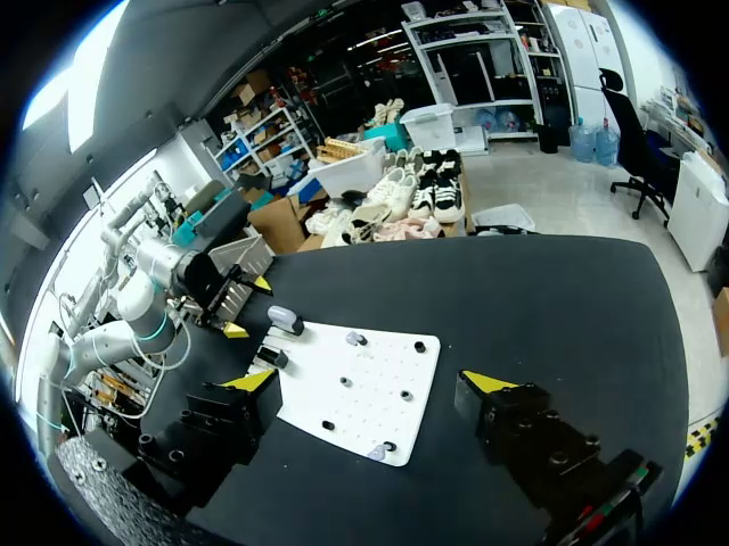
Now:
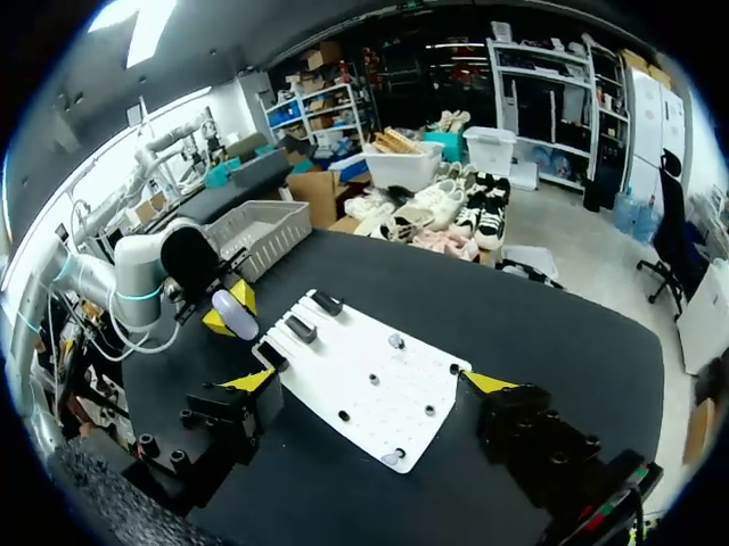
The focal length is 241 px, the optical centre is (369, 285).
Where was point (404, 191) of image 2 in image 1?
[357, 194]
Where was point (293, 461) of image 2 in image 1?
[295, 477]
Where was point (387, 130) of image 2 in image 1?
[328, 140]
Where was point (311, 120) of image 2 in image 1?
[259, 152]
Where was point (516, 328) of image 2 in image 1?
[481, 290]
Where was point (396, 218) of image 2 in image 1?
[354, 222]
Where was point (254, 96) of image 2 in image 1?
[200, 145]
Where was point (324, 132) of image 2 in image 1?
[274, 161]
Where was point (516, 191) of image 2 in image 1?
[469, 159]
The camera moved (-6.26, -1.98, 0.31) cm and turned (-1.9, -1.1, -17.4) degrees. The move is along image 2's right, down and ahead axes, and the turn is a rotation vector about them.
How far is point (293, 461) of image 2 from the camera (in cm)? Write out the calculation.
Same point in image 1: (295, 477)
Lens distortion: too large to triangulate
Depth ~ 22.7 cm
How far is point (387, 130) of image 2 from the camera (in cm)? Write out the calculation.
Same point in image 1: (328, 140)
Lens distortion: too large to triangulate
Depth ~ 120.3 cm
